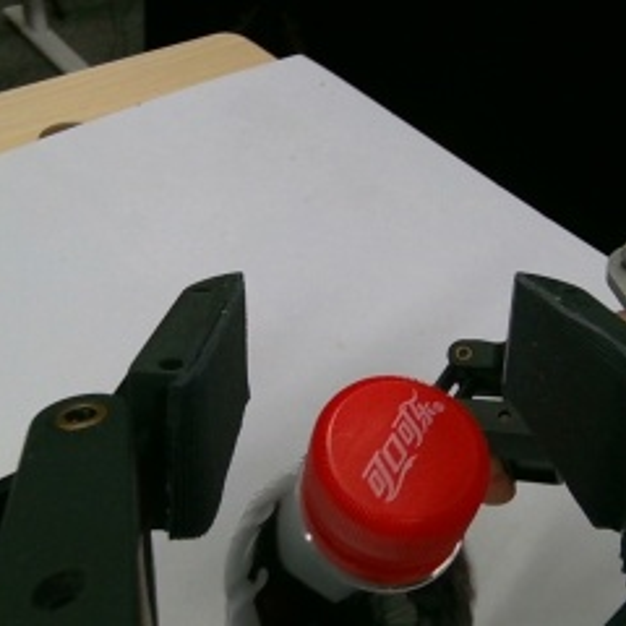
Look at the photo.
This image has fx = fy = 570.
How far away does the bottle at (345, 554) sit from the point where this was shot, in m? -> 0.107 metres
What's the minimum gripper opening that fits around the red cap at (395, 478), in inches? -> 1.3 inches
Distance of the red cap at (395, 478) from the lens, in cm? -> 10.7 centimetres
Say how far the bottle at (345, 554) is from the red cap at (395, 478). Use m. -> 0.017 metres
